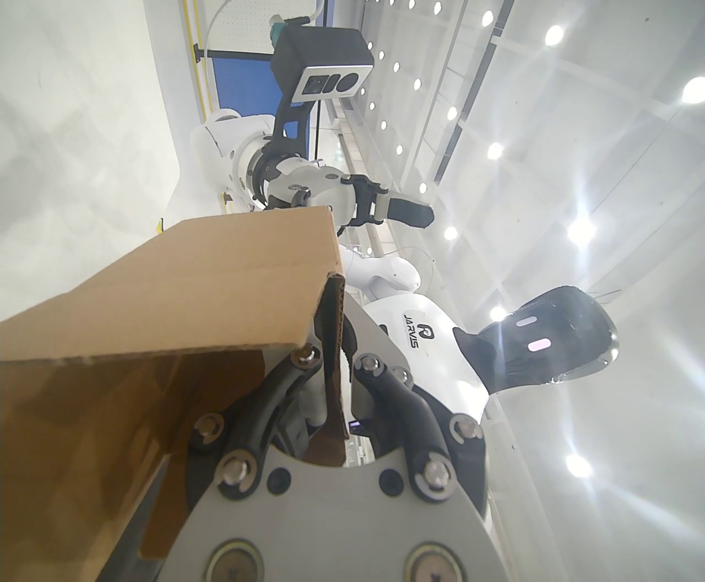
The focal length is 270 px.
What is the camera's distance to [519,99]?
4.088 meters

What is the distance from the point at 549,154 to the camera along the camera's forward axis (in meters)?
3.845

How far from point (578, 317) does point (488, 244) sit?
508.4cm

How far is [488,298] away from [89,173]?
529.3 cm

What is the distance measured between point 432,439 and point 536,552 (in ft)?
18.556

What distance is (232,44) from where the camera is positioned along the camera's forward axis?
2183mm

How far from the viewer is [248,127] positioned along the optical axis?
27.5 cm

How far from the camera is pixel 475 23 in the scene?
4259mm

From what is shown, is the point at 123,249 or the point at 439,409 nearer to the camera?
the point at 439,409

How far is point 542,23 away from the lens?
3.395 metres

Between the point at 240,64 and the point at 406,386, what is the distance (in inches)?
126.21

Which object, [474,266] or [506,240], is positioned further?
[474,266]

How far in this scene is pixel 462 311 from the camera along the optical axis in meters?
5.110

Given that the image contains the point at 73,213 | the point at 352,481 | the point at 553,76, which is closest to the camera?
the point at 352,481

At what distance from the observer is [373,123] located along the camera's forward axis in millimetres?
7535

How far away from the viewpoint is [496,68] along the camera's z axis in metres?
4.319

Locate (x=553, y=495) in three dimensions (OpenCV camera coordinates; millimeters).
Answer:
(3001, 2753, 3357)

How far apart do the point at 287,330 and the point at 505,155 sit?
588.1 cm

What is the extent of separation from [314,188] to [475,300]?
5390 millimetres

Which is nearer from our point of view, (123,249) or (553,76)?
(123,249)

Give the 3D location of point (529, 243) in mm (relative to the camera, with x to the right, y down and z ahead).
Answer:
(3133, -863, 4180)

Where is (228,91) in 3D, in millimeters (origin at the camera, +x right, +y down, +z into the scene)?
(-1040, -1975, 2438)

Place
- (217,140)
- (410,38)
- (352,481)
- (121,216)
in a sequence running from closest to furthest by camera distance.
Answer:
(352,481) < (217,140) < (121,216) < (410,38)
